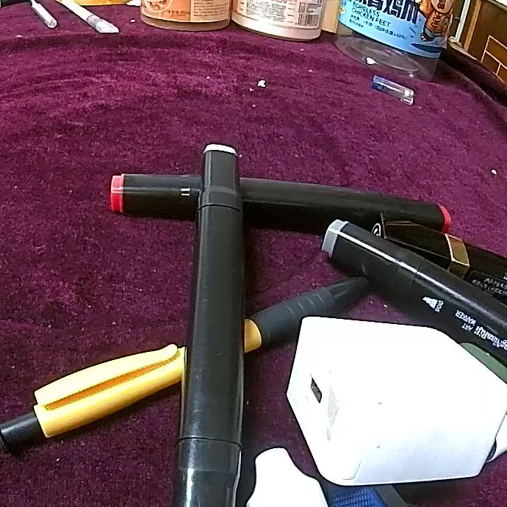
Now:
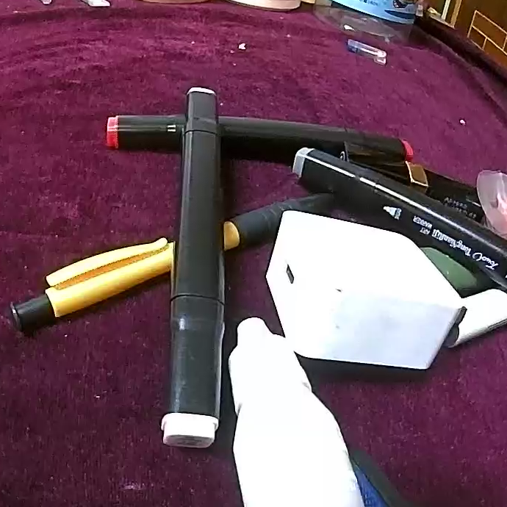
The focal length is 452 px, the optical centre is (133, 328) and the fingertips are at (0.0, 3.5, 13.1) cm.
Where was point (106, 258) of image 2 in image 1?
[106, 371]
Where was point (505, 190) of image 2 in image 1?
out of view
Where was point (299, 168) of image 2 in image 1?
[330, 246]
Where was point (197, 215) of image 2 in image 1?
[214, 326]
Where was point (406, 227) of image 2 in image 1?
[446, 322]
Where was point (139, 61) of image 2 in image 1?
[150, 99]
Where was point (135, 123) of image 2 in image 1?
[144, 184]
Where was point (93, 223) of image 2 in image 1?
[93, 311]
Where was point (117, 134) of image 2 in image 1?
[123, 197]
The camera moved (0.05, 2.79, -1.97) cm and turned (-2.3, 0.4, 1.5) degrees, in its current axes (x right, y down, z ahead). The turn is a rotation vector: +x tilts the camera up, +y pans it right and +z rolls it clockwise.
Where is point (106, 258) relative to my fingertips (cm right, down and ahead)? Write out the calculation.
Match in image 1: (106, 371)
Lens distortion: small
Without the rotation = (106, 371) rotated by (2.3, -0.4, -1.5) degrees = (104, 353)
Disparity in y = 353 - 258 = 95 px
Pixels from centre = 353 - 328 = 25 px
Depth = (focal length × move down - pixels from centre × move ahead) / disparity = (452 × 2.79 - 25 × (-1.97)) / 95 = (1261.08 - (-49.25)) / 95 = 1310.33 / 95 = 13.8 cm
Right of the camera = (x - centre x) × depth / focal length = (106 - 133) × 13.8 / 452 = -0.8 cm
Down from the camera = (y - centre y) × depth / focal length = (258 - 328) × 13.8 / 452 = -2.1 cm
From the fingertips = (right, down, depth) - fingertips = (-0.8, -2.1, 13.8) - (0.0, 3.5, 13.1) = (-0.8, -5.6, 0.7) cm
If I closed now, would that point be between the fingertips? no
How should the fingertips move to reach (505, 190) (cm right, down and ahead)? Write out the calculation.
Match in image 1: out of view, so can't triangulate
Estimated depth ≈ 13.7 cm
Right of the camera ≈ 15.9 cm
Down from the camera ≈ -5.9 cm
From the fingertips = (right, down, depth) - fingertips = (15.9, -5.9, 13.7) - (0.0, 3.5, 13.1) = (15.9, -9.4, 0.6) cm
If I closed now, would that point be between the fingertips? no
